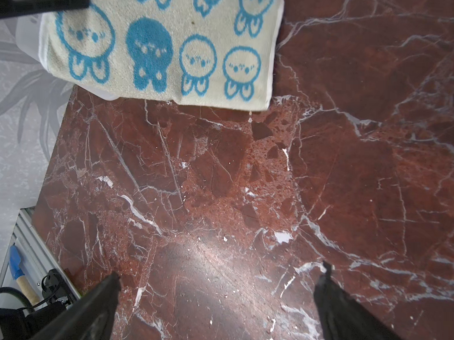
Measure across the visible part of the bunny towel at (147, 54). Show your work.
Physical size ≈ 25.7 cm
Opposite edges: (38, 54), (274, 54)
Size in the image = 274 − 38 = 236 px
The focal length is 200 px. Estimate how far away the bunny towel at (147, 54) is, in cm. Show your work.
Depth = focal length × physical size ÷ size in the image = 200 × 25.7 ÷ 236 = 21.8 cm
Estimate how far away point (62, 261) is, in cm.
45.0
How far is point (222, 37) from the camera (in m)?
0.243
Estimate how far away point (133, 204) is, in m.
0.359
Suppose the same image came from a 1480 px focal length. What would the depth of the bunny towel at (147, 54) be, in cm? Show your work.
Depth = focal length × physical size ÷ size in the image = 1480 × 25.7 ÷ 236 = 161.2 cm
